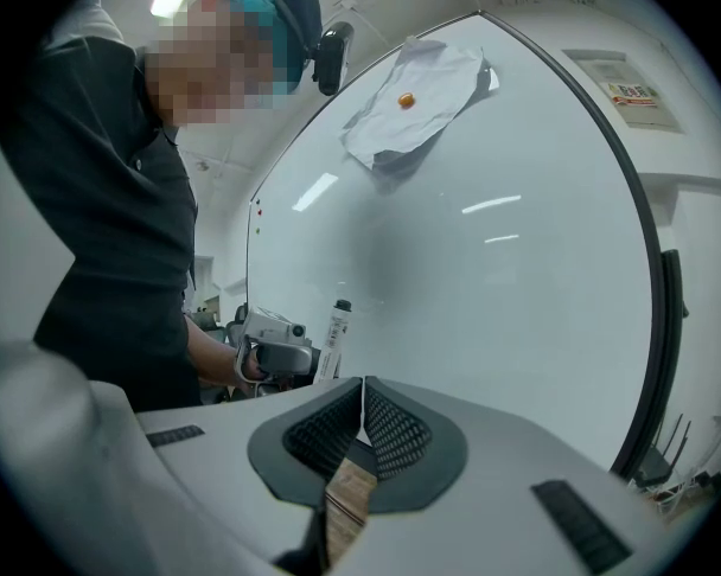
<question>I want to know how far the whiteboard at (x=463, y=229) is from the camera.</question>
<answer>18.8 centimeters</answer>
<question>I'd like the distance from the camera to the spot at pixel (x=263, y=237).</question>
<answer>67.9 centimeters</answer>
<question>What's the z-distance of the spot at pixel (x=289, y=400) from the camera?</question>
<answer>6.9 centimeters</answer>
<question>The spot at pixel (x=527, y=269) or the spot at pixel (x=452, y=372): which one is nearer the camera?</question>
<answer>the spot at pixel (x=527, y=269)</answer>
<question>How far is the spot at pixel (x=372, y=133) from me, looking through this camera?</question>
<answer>27.6 centimeters</answer>
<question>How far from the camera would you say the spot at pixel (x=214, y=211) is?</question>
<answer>292.8 centimeters</answer>
